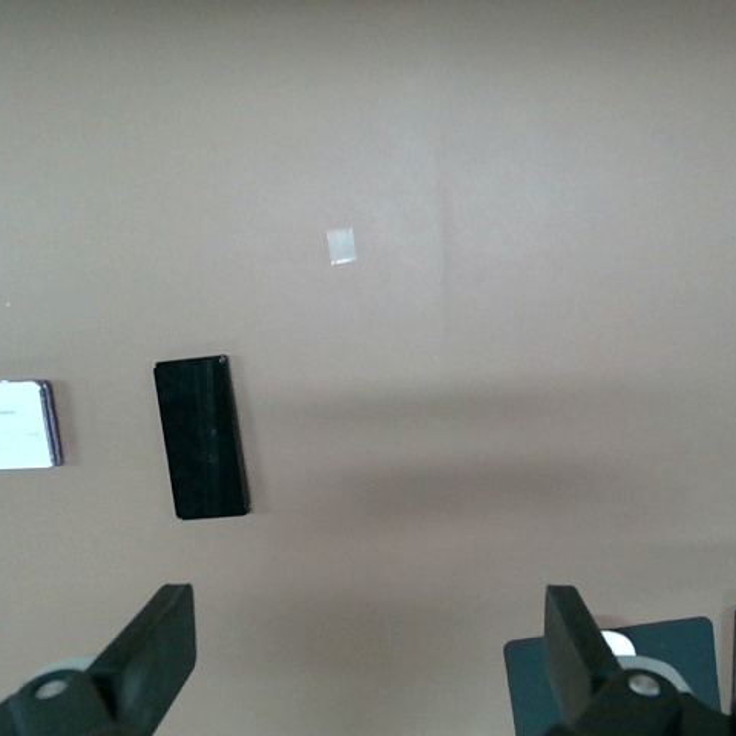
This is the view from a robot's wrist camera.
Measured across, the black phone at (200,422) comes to 7.4 cm.
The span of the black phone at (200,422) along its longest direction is 15.5 cm.
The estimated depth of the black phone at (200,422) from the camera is 56.5 cm.
